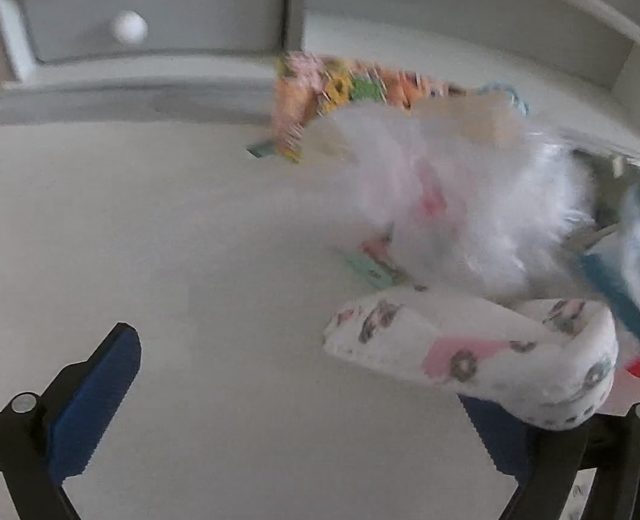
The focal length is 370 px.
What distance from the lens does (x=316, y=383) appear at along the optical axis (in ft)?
0.459

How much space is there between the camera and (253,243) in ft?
0.554

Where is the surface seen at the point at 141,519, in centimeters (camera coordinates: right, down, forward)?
(-6.2, 9.9, 10.1)

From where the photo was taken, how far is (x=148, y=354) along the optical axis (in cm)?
13.5

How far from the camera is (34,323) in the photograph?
0.428ft

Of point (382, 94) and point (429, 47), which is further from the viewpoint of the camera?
point (429, 47)

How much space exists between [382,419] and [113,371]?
0.327 ft

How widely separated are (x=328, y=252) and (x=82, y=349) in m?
0.119

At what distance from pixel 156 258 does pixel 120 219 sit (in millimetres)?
33

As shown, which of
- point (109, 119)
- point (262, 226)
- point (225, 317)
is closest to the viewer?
point (225, 317)

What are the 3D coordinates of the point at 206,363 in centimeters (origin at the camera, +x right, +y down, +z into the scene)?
(-4.4, 4.2, 13.8)

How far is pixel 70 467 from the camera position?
0.185 feet

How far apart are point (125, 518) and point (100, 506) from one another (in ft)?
0.037

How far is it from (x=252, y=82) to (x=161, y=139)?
0.269 ft

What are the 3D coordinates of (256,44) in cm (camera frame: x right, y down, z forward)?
(-4.7, -16.8, 25.1)

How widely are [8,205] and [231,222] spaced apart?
14.1cm

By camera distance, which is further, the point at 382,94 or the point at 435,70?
the point at 435,70

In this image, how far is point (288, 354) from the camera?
0.145m

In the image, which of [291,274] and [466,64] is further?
[466,64]

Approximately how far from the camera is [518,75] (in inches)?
12.75

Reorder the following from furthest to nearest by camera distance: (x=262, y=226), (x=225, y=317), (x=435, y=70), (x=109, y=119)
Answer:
(x=435, y=70), (x=109, y=119), (x=262, y=226), (x=225, y=317)

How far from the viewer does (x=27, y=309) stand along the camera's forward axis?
0.133 m

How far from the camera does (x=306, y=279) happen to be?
16.2 centimetres
